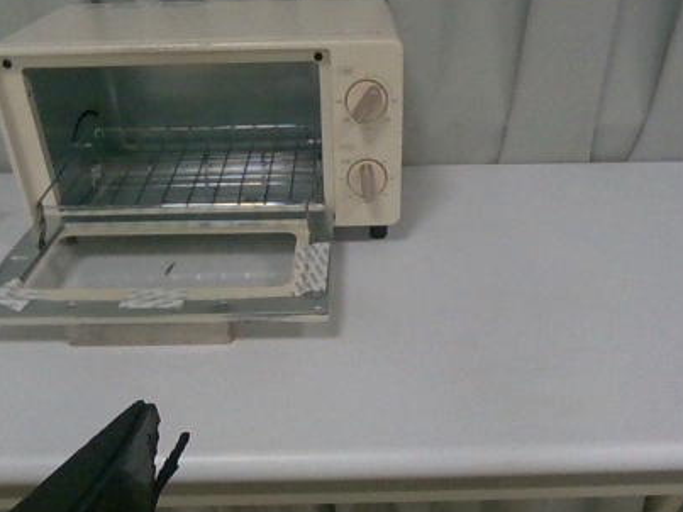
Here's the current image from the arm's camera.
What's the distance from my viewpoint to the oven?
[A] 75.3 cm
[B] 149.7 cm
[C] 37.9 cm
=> [A] 75.3 cm
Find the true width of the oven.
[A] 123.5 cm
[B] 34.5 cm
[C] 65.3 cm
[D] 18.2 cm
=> [B] 34.5 cm
